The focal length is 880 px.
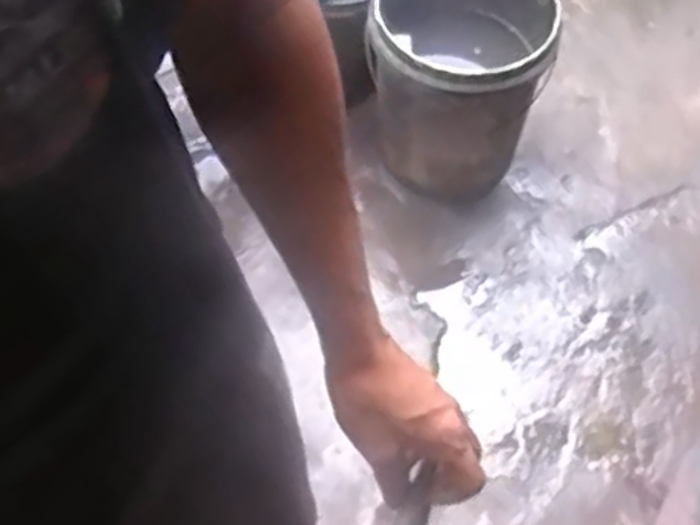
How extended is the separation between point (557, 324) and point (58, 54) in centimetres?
129.0

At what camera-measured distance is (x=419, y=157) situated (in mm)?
1498

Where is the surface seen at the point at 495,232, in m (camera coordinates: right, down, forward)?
(0.259, -0.056, 1.540)

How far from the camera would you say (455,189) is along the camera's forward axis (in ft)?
5.18

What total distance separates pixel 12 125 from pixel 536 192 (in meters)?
1.41

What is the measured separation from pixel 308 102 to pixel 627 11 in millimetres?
1551

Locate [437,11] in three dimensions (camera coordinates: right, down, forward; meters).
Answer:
(0.157, -0.449, 1.522)

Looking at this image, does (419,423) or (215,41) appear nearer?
(215,41)

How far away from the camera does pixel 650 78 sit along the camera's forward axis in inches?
65.04

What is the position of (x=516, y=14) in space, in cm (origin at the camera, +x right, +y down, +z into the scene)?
(28.1, -41.8, 142.7)

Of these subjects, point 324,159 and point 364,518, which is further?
point 364,518

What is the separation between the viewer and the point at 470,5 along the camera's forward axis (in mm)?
1482

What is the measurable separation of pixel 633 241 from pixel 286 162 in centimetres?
115.1

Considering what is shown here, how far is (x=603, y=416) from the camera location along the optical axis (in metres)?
1.38

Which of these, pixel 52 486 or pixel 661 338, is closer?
pixel 52 486

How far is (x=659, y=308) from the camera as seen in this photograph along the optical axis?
4.787ft

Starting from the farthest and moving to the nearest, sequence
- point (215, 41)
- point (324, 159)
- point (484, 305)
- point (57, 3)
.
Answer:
point (484, 305) → point (324, 159) → point (215, 41) → point (57, 3)

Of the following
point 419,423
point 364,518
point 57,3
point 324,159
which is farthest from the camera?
point 364,518

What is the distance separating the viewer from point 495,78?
4.192ft

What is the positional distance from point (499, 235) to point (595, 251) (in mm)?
170

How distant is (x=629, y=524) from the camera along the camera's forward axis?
1.29m

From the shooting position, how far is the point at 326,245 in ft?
1.72

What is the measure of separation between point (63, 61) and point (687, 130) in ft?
4.93
